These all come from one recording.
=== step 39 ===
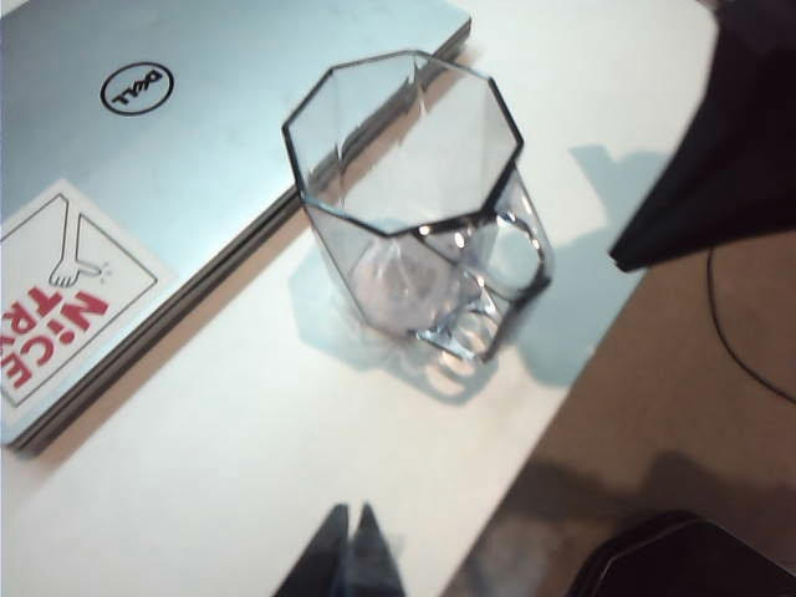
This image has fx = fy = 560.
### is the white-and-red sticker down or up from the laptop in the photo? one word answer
down

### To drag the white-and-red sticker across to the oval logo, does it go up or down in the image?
up

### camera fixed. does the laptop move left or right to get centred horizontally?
right

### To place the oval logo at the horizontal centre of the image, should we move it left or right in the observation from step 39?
right

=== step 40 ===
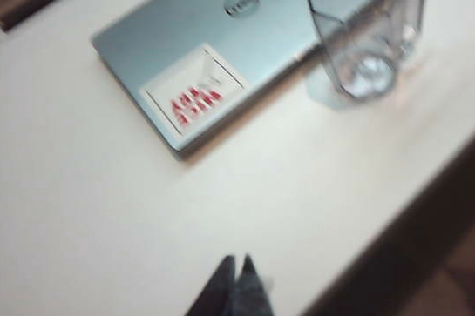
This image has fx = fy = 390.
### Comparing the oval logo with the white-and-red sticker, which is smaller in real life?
the oval logo

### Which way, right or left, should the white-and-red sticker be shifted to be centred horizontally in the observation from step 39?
right

